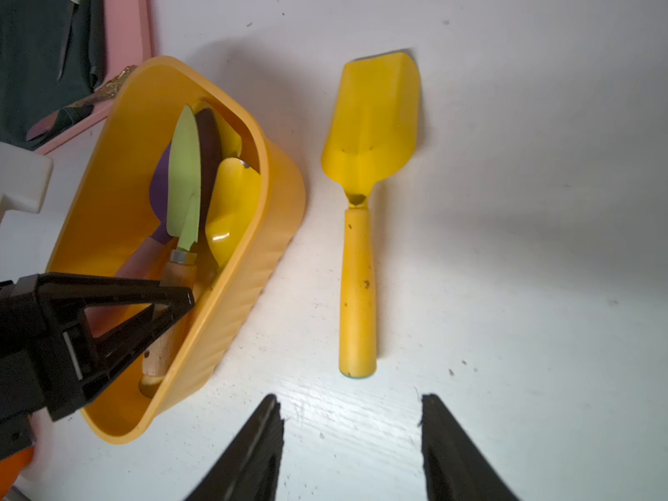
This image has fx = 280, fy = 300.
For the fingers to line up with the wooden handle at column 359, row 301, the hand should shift 0.7 cm to the right.
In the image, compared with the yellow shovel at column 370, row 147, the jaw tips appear lower.
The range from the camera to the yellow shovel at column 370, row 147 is 17.0 cm.
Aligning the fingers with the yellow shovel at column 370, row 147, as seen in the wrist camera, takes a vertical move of 6.3 cm up.
